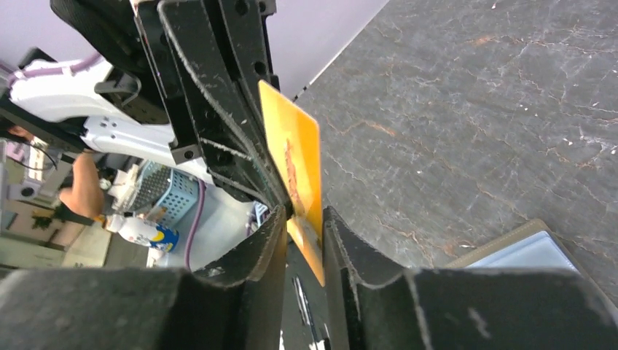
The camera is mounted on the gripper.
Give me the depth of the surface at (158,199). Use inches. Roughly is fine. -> It's about 33 inches away.
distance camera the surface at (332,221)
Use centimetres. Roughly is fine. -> Somewhere near 12 centimetres.
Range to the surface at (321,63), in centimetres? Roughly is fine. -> Estimated at 75 centimetres.
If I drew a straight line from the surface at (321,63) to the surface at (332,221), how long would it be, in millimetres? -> It comes to 690 millimetres.
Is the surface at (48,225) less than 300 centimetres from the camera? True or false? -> false
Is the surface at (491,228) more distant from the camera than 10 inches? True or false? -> true
